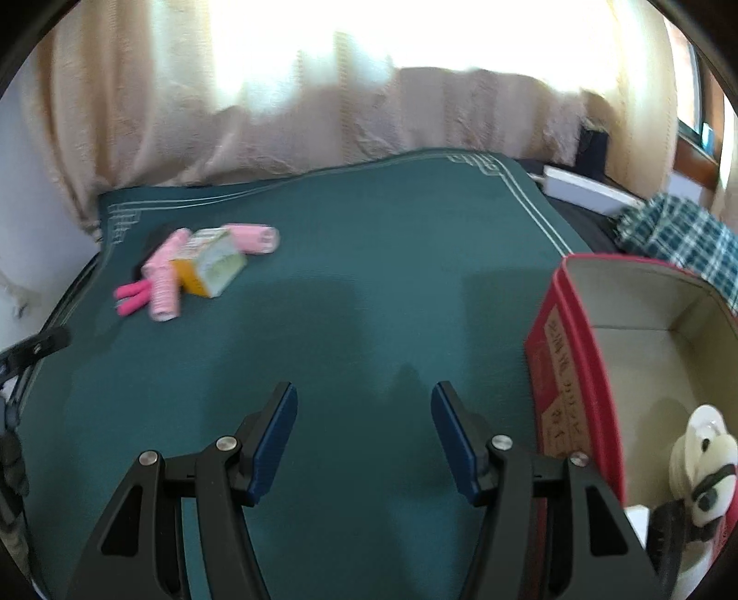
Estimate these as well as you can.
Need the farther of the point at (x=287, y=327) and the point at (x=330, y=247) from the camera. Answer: the point at (x=330, y=247)
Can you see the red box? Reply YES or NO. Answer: YES
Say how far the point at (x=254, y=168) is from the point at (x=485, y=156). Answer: roughly 36.3 cm
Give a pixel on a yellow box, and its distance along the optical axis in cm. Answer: (x=210, y=269), 21.7 cm
